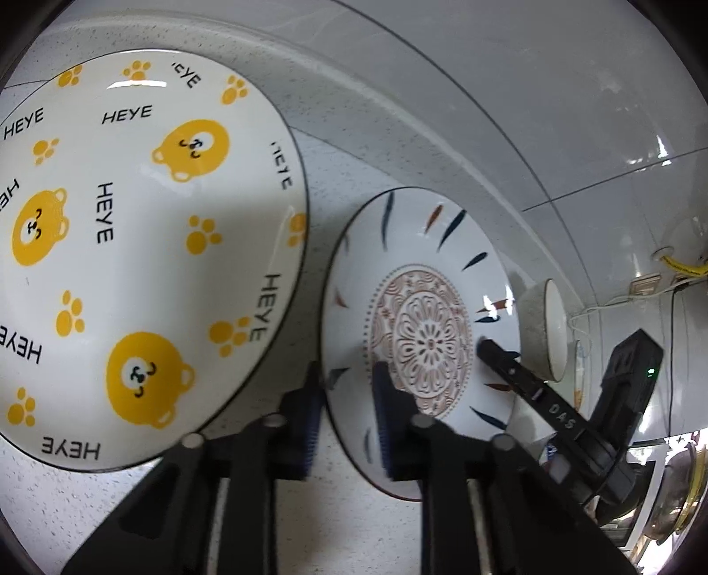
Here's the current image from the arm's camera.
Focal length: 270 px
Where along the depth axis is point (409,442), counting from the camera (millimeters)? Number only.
76
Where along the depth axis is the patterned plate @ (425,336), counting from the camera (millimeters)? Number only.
177
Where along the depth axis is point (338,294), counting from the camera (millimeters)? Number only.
129
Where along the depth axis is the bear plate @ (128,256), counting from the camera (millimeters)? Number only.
93
